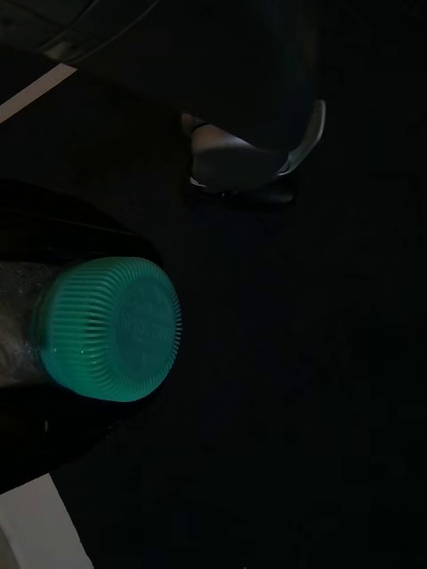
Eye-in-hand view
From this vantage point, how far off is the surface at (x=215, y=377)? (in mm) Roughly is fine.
594mm.
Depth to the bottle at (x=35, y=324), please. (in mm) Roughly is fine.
Roughly 64mm from the viewpoint.
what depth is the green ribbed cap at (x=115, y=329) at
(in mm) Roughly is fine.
Around 64mm.
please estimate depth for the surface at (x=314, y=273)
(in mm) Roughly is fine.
Close to 564mm.
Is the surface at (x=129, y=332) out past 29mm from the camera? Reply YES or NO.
YES.
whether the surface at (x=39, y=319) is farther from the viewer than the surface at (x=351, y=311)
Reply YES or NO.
NO.
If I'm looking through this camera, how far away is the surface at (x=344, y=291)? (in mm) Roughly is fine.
It's about 558mm away.
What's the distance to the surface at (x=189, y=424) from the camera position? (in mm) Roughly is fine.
That's 601mm.
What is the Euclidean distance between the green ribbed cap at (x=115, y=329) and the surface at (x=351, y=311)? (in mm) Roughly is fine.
About 543mm apart.
